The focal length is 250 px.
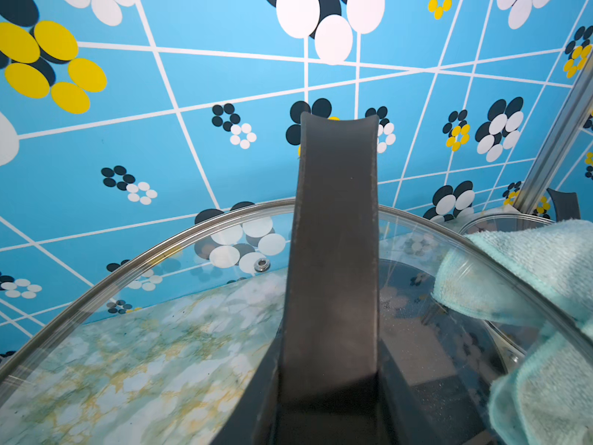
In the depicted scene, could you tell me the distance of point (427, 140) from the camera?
1.518ft

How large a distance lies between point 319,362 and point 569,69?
71.9 centimetres

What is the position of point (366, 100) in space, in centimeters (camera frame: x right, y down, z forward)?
(11.7, -18.9, 39.1)

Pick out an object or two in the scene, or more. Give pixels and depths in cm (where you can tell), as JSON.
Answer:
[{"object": "tall black handle", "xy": [334, 250], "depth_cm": 9.1}, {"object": "cloth", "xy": [571, 300]}]

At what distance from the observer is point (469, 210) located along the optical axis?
621 millimetres

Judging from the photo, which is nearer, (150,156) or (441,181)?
(150,156)

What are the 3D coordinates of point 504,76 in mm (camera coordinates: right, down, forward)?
(388, -254, 411)

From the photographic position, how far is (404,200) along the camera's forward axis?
54.6 cm

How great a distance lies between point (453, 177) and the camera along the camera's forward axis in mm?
537

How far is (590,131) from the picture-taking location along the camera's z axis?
1.522 feet

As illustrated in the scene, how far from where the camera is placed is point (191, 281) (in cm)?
53.7

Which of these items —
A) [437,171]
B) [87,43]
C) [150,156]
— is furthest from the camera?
[437,171]

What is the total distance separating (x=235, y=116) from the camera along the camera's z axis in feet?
1.206

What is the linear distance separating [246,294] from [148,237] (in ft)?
0.669

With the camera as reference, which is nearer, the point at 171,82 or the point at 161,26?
the point at 161,26

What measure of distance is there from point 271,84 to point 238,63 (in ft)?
0.158

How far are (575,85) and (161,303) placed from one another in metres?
0.957

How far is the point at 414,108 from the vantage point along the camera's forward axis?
0.416m
